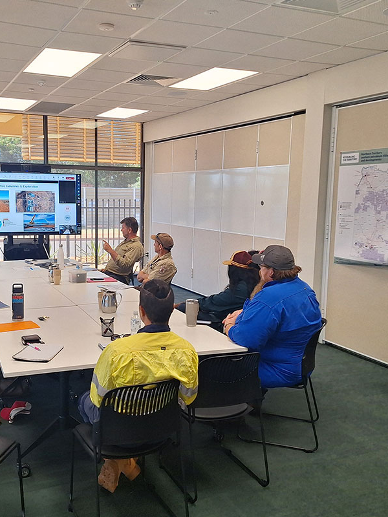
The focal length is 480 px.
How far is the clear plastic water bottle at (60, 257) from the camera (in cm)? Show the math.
Edge pixels: (61, 242), (61, 269)
Actual span ≈ 32.0 cm
Span in pixels = 269 - 242 = 27 px
Depth = focal length * actual span / span in pixels = 480 * 32.0 / 27 = 568.9 cm
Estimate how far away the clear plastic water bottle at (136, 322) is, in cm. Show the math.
Edge pixels: (134, 311), (135, 334)
Actual span ≈ 15.2 cm
Span in pixels = sqrt((135 - 134)^2 + (334 - 311)^2) = 23 px
Depth = focal length * actual span / span in pixels = 480 * 15.2 / 23 = 317.2 cm
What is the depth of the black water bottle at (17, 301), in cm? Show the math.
Edge pixels: (17, 283), (17, 320)
Actual span ≈ 26.2 cm
Span in pixels = 320 - 283 = 37 px
Depth = focal length * actual span / span in pixels = 480 * 26.2 / 37 = 339.9 cm
